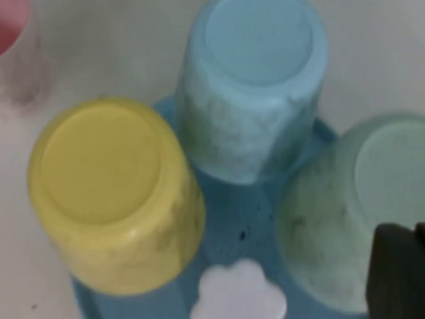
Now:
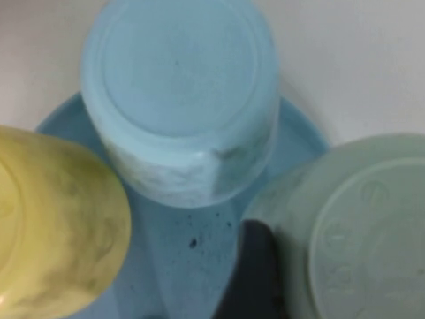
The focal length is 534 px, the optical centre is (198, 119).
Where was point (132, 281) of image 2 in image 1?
[194, 272]
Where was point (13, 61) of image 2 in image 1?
[74, 101]
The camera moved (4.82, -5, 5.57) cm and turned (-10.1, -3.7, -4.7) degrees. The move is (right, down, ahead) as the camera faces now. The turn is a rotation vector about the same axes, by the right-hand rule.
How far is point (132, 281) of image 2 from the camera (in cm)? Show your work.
Same point in image 1: (194, 272)
Lens distortion: small
With the camera's turn undone = (194, 272) rotated by (10.1, 3.7, 4.7) degrees = (220, 175)
Parallax in y = 175 - 281 = -106 px
Pixels from centre = 175 - 119 = 56 px
Depth = (focal length × move down - pixels from centre × move ahead) / parallax = (534 × (-5) - 56 × 5.57) / (-106) = (-2670 - 311.92) / (-106) = -2981.92 / (-106) = 28.1 cm
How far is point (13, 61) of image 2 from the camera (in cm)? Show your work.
Same point in image 1: (74, 101)
Lens distortion: small
With the camera's turn undone = (74, 101) rotated by (10.1, 3.7, 4.7) degrees = (113, -3)
Parallax in x = 113 - 13 = 100 px
Pixels from centre = 113 - 198 = -85 px
Depth = (focal length × move right - pixels from centre × move ahead) / parallax = (534 × 4.82 - (-85) × 5.57) / 100 = (2573.88 - (-473.45)) / 100 = 3047.33 / 100 = 30.5 cm
